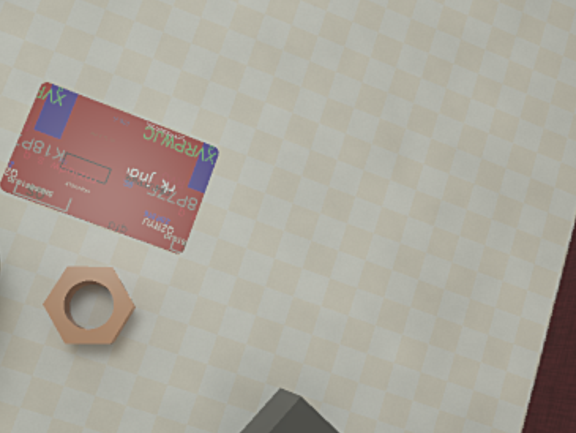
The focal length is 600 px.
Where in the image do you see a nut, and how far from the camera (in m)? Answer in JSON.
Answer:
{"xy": [65, 297], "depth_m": 0.243}

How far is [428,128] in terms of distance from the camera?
311mm

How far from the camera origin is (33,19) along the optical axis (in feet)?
0.921

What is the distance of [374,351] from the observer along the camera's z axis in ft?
0.926

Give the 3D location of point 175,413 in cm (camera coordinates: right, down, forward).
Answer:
(-5.0, 8.8, 25.8)

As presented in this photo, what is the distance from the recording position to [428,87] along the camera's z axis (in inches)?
12.43

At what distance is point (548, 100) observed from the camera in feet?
1.079

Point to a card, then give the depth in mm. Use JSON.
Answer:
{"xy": [109, 168], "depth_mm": 273}

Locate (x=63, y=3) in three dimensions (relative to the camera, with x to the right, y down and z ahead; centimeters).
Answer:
(-10.4, -9.8, 28.5)

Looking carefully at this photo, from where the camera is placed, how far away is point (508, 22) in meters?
0.333

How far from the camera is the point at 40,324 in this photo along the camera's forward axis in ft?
0.832

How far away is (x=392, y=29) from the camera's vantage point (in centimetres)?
31.8
